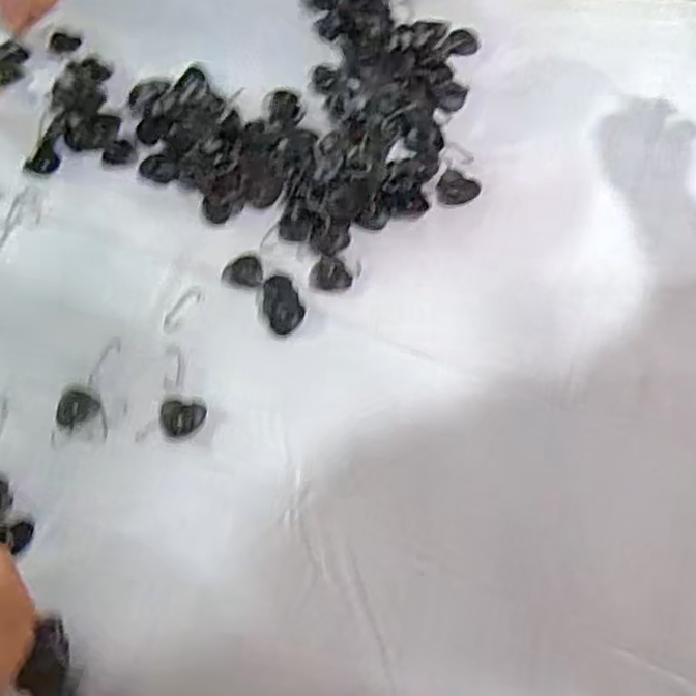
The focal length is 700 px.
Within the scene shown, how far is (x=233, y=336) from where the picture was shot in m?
0.585

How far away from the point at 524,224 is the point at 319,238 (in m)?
0.182

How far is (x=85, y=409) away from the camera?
56.9cm

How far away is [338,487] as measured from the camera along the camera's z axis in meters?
0.536

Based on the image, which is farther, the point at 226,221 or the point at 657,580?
the point at 226,221

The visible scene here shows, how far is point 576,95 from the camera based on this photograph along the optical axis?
0.667 metres

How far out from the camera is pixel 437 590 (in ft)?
1.654

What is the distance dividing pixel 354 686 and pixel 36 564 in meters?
0.248

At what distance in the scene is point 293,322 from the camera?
58.9 centimetres

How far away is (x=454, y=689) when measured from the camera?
0.473 m

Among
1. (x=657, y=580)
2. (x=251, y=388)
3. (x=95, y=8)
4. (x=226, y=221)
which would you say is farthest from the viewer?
(x=95, y=8)

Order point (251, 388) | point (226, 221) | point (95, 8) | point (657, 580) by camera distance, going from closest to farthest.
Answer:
point (657, 580) < point (251, 388) < point (226, 221) < point (95, 8)

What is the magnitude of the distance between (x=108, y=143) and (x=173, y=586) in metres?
0.423

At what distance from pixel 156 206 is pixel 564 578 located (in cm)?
47.2

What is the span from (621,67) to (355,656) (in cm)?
58.3

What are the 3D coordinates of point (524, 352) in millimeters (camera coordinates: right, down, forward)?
(147, 4, 578)

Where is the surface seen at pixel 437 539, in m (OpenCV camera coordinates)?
(0.067, 0.143, 0.522)

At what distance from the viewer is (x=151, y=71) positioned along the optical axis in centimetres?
72.0

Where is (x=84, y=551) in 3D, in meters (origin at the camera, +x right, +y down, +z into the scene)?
(-0.195, 0.150, 0.515)

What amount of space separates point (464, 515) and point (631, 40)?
502mm

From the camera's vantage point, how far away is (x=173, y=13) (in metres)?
0.759
